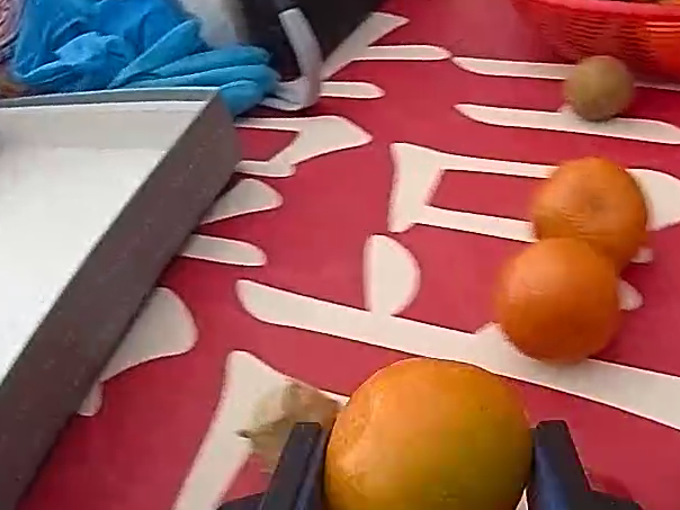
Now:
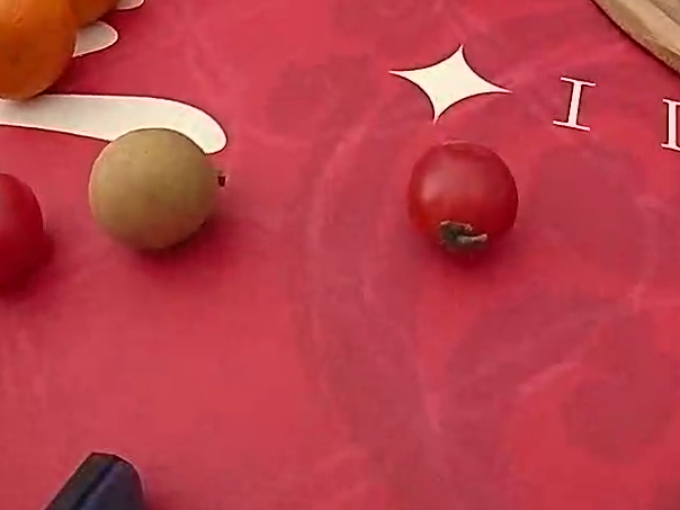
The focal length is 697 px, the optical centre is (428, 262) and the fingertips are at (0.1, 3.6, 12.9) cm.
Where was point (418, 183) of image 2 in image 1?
out of view
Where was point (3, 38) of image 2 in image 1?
[570, 311]
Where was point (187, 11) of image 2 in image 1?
out of view
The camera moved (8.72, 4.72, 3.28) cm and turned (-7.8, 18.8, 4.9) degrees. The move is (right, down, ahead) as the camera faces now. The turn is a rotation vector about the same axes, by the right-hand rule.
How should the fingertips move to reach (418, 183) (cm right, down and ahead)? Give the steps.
In image 1: out of view, so can't triangulate
Depth by eye ~ 13.5 cm
Right of the camera = (x - centre x) * depth / focal length = (418 - 428) * 13.5 / 697 = -0.2 cm
Down from the camera = (y - centre y) * depth / focal length = (183 - 262) * 13.5 / 697 = -1.5 cm
From the fingertips = (right, down, depth) - fingertips = (-0.2, -1.5, 13.5) - (0.1, 3.6, 12.9) = (-0.3, -5.1, 0.6) cm
Between the fingers? no
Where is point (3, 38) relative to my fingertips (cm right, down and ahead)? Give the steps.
In image 1: (570, 311)
Lens distortion: too large to triangulate
Depth by eye ~ 15.1 cm
Right of the camera ~ -11.1 cm
Down from the camera ~ -5.9 cm
From the fingertips = (right, down, depth) - fingertips = (-11.1, -5.9, 15.1) - (0.1, 3.6, 12.9) = (-11.2, -9.5, 2.2) cm
Between the fingers? no
